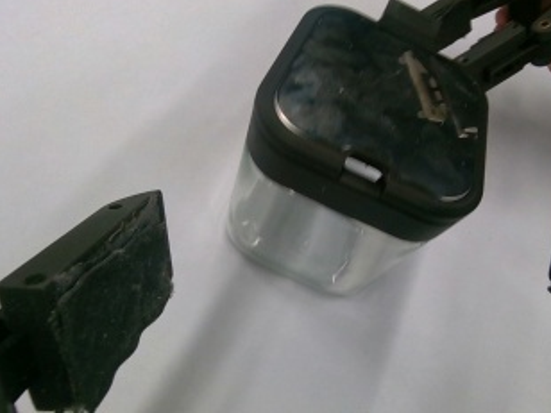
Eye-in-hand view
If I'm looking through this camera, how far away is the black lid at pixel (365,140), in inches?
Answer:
Approx. 4.4 in
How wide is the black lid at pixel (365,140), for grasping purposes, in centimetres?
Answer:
Approx. 7.2 cm
